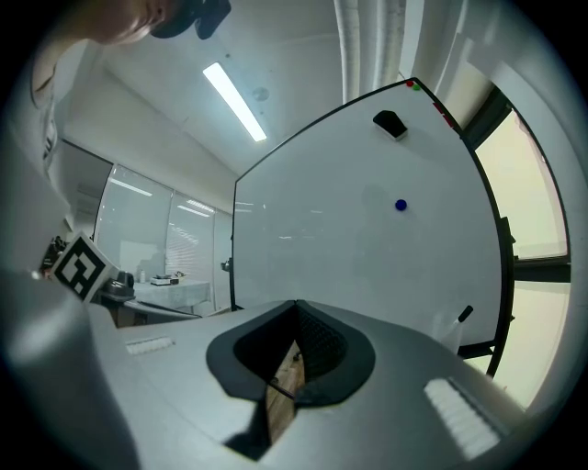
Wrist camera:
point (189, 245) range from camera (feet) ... 7.4
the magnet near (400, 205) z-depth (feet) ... 1.0
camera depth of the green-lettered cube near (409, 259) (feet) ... not in this picture
